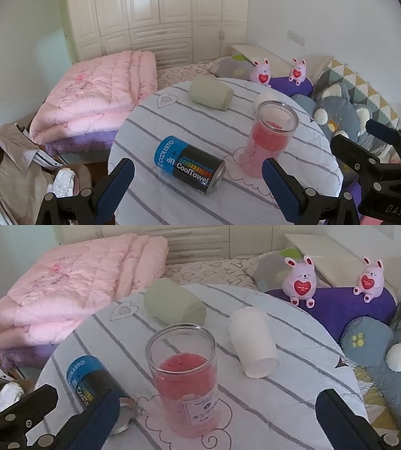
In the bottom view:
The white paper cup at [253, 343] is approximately 6.0 centimeters in width.
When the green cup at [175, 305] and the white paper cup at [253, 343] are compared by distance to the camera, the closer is the white paper cup.
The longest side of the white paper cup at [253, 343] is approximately 11.2 centimeters.
